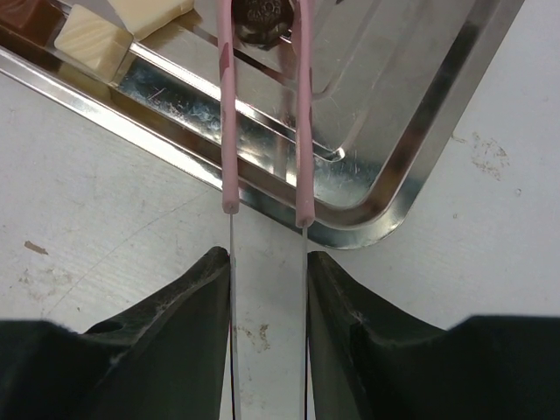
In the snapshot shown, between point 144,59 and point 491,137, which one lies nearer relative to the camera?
point 144,59

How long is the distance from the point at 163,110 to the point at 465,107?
156 millimetres

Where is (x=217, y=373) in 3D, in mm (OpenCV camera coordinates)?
(-17, 45, 105)

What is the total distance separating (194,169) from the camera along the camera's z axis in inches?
7.59

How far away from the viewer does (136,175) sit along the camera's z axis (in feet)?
0.638

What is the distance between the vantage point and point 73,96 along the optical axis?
0.184 meters

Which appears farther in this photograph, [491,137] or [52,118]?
[491,137]

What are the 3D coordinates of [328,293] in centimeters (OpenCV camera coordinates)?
(1.2, 2.1, 9.5)

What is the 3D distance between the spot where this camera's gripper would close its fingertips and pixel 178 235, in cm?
6.9

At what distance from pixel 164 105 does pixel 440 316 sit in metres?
0.189

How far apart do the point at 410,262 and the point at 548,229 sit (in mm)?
83

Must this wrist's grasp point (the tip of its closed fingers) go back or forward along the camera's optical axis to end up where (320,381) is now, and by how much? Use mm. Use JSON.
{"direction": "back", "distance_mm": 49}

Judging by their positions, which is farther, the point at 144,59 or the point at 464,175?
the point at 464,175

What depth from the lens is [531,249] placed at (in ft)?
0.710

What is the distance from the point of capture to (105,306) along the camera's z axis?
0.197 meters

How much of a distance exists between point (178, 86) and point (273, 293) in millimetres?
119

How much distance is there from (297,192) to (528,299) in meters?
0.171

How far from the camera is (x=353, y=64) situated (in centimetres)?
20.1

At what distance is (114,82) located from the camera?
188mm

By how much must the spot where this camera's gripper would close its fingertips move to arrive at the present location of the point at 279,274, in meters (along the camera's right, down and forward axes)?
(0.005, 0.016, 0.055)

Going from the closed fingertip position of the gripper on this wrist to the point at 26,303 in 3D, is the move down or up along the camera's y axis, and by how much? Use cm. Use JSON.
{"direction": "down", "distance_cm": 3.0}

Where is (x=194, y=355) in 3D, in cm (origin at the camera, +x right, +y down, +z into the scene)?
(-1.7, 2.9, 7.6)

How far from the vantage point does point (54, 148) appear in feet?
0.623

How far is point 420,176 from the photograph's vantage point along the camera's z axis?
0.198 m

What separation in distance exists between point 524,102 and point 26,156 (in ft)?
0.877
